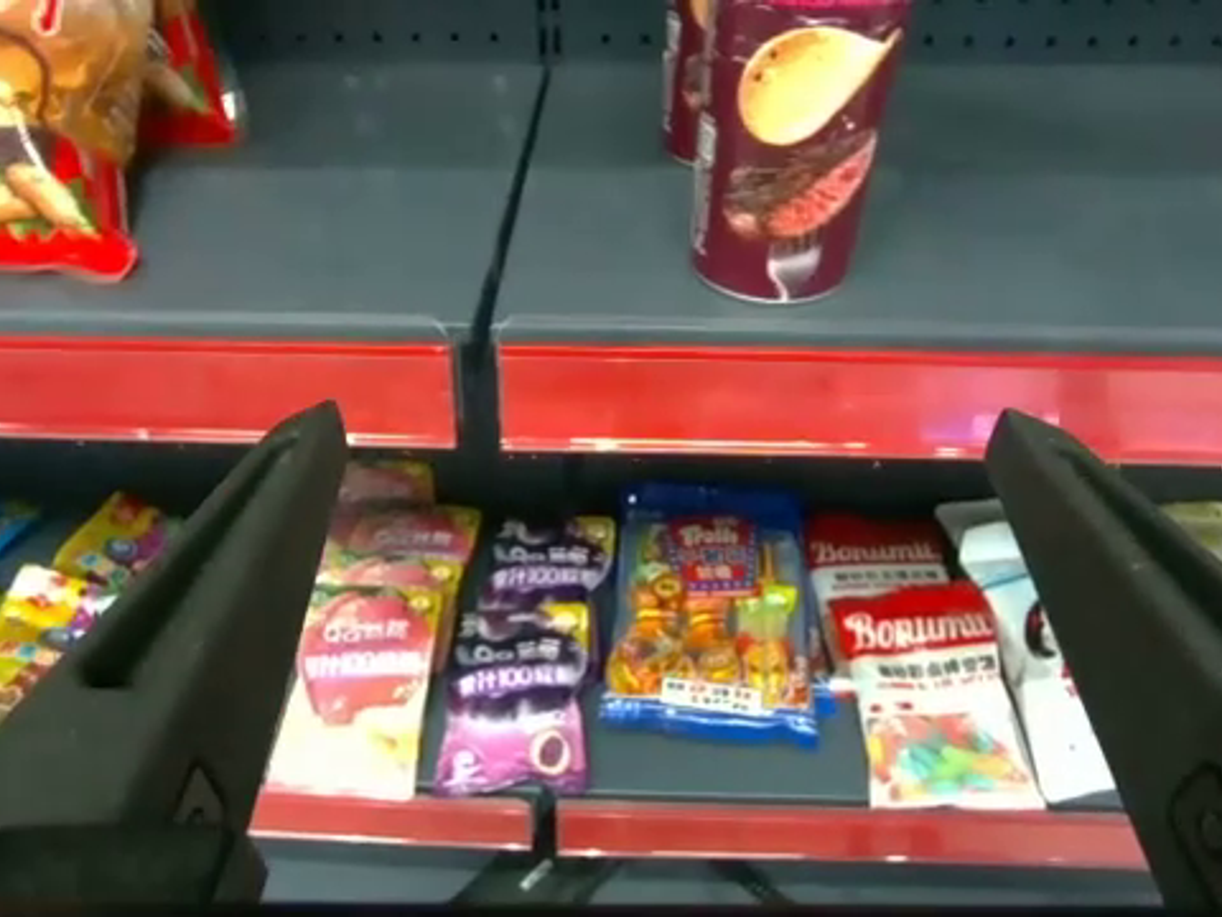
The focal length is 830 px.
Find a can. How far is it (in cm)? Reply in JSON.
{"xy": [800, 52], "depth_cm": 26.3}
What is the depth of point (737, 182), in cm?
29.9
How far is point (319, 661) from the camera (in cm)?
65.4
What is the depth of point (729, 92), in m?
0.281
